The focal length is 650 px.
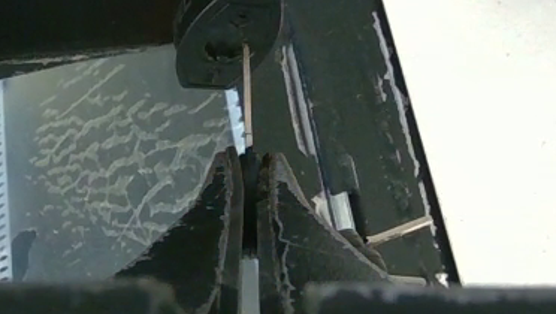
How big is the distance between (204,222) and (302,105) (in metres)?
0.294

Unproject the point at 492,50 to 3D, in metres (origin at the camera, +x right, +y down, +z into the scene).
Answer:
(0.105, -0.053, 0.315)

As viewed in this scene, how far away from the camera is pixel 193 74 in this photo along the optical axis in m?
0.174

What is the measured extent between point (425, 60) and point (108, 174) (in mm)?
299

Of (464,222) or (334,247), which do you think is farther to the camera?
(464,222)

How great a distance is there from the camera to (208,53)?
163mm

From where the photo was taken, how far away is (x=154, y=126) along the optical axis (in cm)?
49.3

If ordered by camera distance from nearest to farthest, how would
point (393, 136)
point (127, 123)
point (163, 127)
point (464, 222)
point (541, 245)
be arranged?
point (541, 245) < point (464, 222) < point (393, 136) < point (163, 127) < point (127, 123)

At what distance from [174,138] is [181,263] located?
15.65 inches

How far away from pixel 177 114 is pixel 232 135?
0.207ft

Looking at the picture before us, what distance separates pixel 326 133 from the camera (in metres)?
0.380

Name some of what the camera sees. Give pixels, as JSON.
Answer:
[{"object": "thin blade", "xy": [247, 82]}]

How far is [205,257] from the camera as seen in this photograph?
0.087 m

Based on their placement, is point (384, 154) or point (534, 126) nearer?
point (534, 126)

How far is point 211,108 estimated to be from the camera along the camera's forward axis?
44.9cm

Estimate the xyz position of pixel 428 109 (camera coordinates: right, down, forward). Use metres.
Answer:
(0.078, -0.025, 0.338)

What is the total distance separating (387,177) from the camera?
0.352m

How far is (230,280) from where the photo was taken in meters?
0.079
